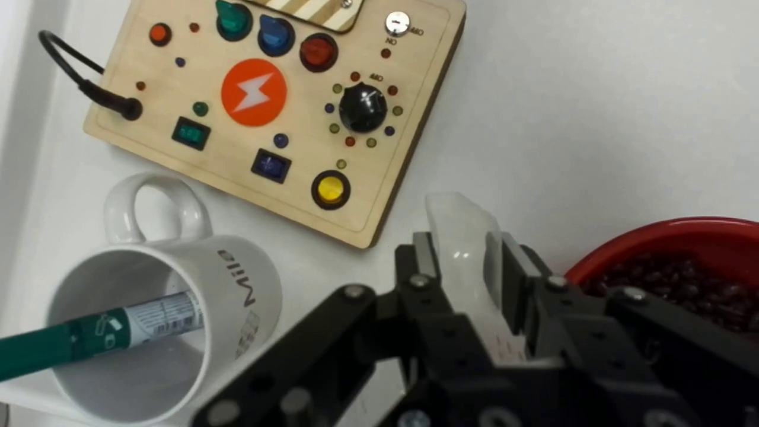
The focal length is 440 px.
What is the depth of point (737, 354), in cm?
9.9
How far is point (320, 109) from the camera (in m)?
0.249
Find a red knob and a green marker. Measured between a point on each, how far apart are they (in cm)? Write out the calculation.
Red knob: pixel (318, 51), depth ~ 24.5 cm
Green marker: pixel (88, 338), depth ~ 19.0 cm
Offset in the image plane ~ 17.3 cm
Depth offset = 24.5 - 19.0 = 5.5 cm
Total distance = sqrt(offset in the image plane**2 + depth offset**2) = sqrt(17.3**2 + 5.5**2) = 18.2 cm
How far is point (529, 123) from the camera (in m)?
0.265
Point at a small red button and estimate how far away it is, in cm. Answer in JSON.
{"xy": [160, 34], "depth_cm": 26.1}
